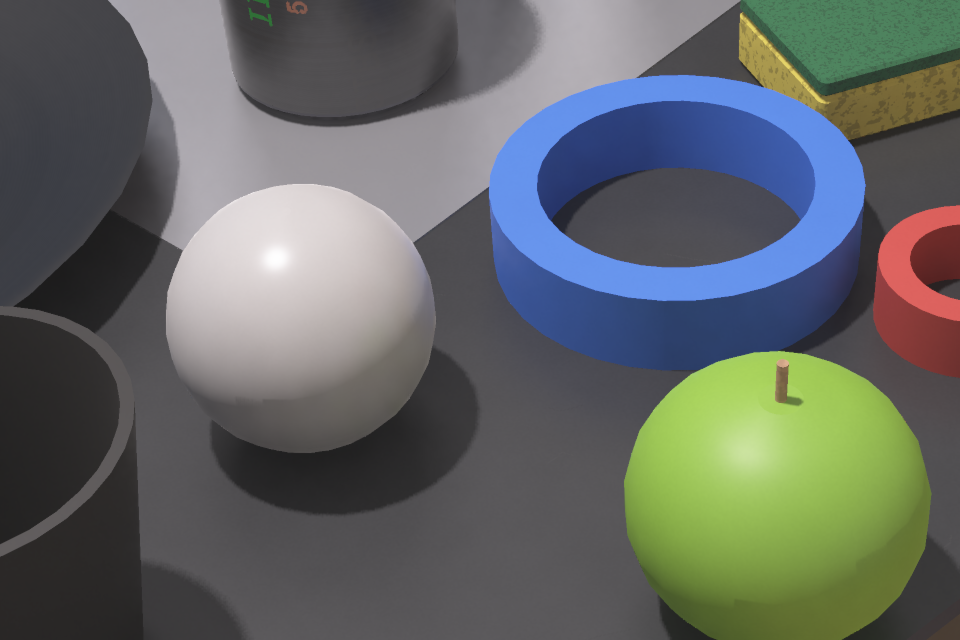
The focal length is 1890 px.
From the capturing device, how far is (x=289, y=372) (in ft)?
1.440

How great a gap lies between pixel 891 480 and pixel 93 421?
0.564ft

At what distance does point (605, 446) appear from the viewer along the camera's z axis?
1.562 feet

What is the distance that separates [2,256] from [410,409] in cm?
12.8

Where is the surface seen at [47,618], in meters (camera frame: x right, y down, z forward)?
(-0.087, 0.060, 0.379)

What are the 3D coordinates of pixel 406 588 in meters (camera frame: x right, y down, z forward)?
(-0.017, 0.063, 0.445)

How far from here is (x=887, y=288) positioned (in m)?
0.488

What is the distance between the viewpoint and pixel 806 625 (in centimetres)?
39.4

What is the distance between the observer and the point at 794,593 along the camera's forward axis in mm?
388

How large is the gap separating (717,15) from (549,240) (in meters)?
0.157

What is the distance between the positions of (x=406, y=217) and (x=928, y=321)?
0.156m

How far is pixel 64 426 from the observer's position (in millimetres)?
423

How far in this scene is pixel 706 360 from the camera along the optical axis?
19.43 inches

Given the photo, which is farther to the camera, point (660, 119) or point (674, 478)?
point (660, 119)

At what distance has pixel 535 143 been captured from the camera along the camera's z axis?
1.756 ft

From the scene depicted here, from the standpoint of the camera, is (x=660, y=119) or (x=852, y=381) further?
(x=660, y=119)

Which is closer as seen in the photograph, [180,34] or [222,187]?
[222,187]
